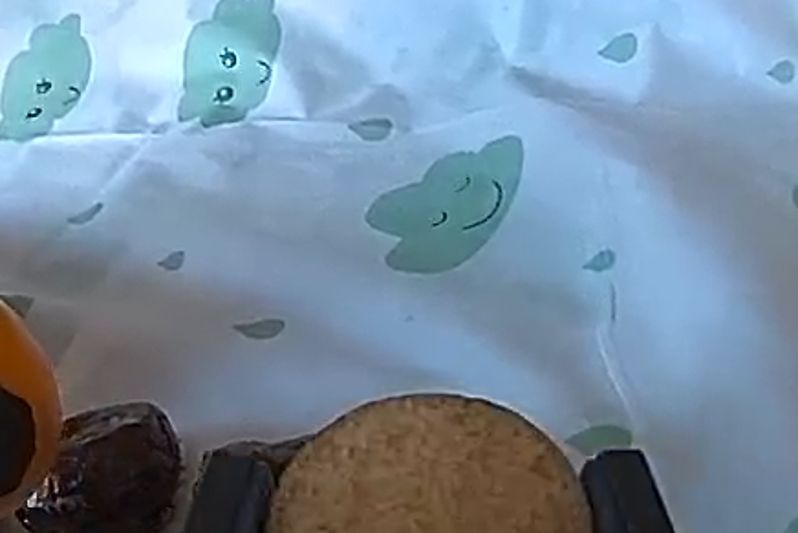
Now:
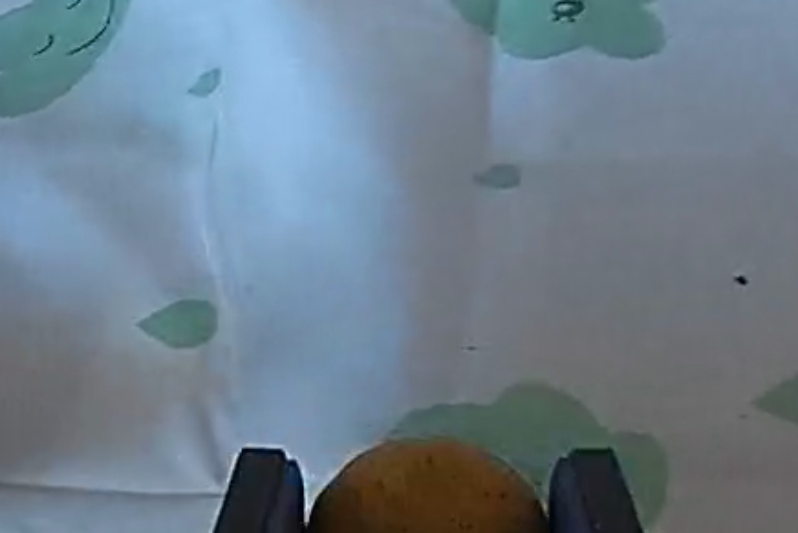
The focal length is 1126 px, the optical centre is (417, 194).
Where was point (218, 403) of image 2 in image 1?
hidden
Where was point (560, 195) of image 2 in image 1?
out of view
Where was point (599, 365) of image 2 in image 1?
out of view
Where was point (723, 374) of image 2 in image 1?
out of view
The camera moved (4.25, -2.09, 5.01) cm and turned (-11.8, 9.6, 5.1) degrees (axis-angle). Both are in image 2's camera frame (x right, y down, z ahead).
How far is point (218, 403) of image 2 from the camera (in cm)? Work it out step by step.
Match in image 1: hidden, so can't triangulate
Depth ≈ 17.6 cm
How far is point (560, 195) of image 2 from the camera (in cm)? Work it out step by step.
Match in image 1: out of view, so can't triangulate
Depth ≈ 19.4 cm
